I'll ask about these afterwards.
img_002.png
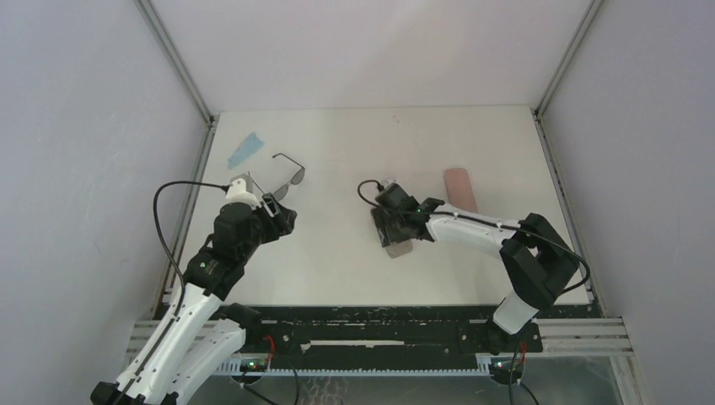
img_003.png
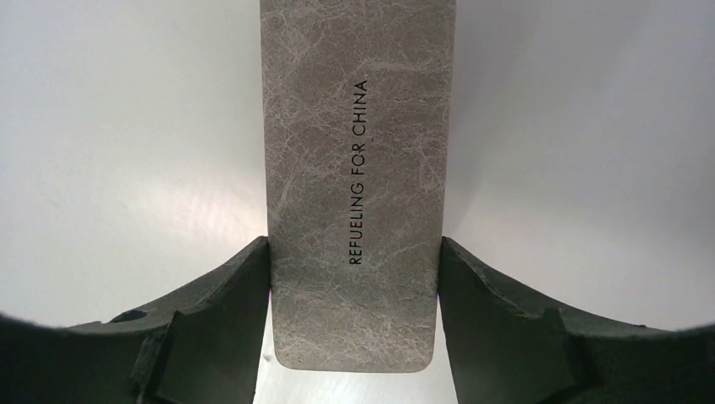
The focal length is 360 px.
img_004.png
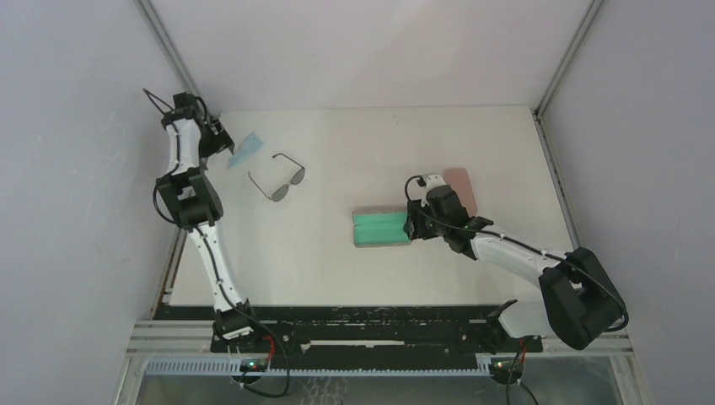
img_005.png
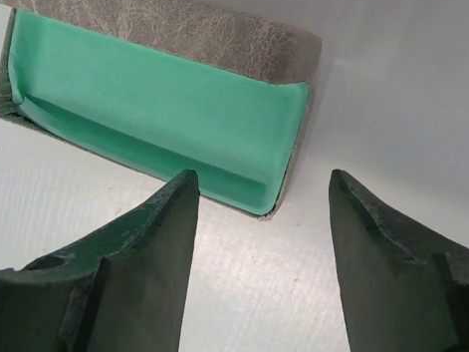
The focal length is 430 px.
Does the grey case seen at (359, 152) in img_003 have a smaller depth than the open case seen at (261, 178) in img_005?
yes
